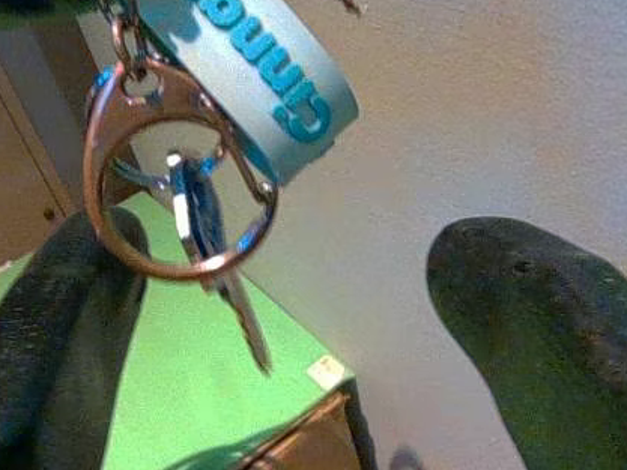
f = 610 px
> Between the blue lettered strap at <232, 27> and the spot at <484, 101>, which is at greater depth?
the spot at <484, 101>
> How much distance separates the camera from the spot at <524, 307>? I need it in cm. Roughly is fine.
8 cm
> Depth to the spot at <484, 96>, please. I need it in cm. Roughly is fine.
23 cm
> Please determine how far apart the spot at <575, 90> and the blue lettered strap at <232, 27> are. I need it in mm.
147 mm
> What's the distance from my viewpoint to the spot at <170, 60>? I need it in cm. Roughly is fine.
8 cm
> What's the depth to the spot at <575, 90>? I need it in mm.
195 mm
